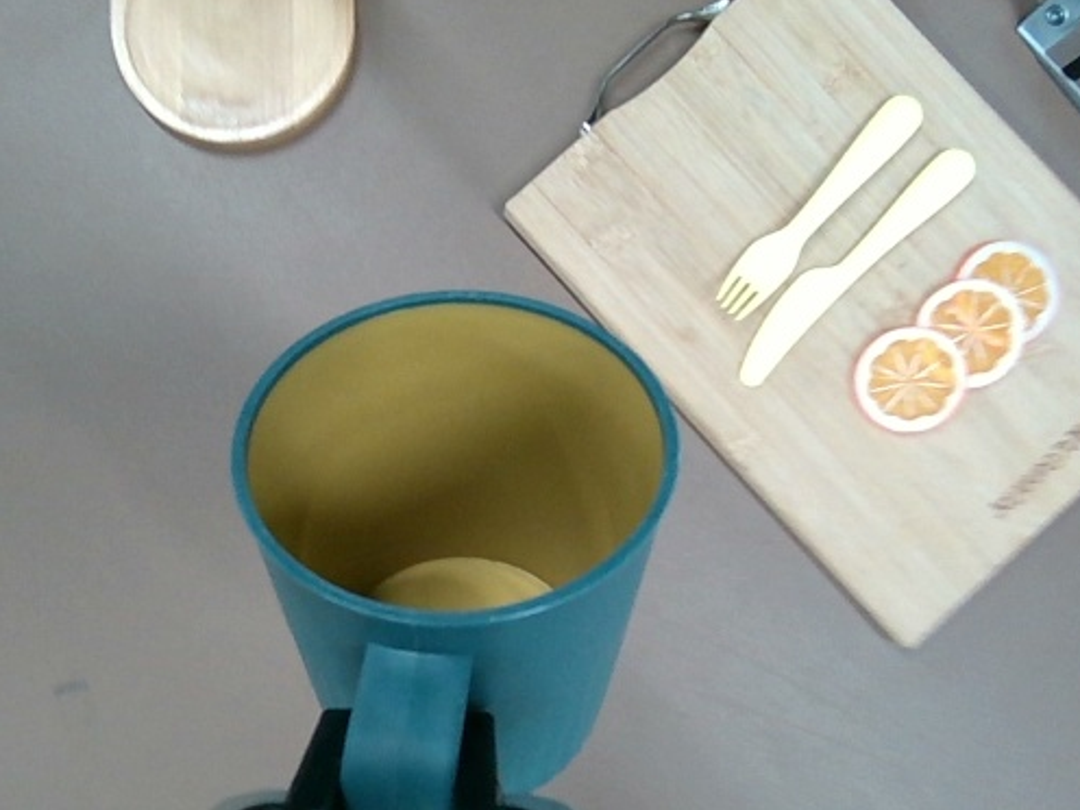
What does the cup measure across?
1: 68 millimeters 2: 327 millimeters 3: 149 millimeters 4: 716 millimeters
Answer:
1
How long is it, the cup?
1: 110 millimeters 2: 220 millimeters
Answer:
1
Compute the depth of the cup in camera coordinates.
1: 209 millimeters 2: 436 millimeters 3: 101 millimeters 4: 48 millimeters
Answer:
1
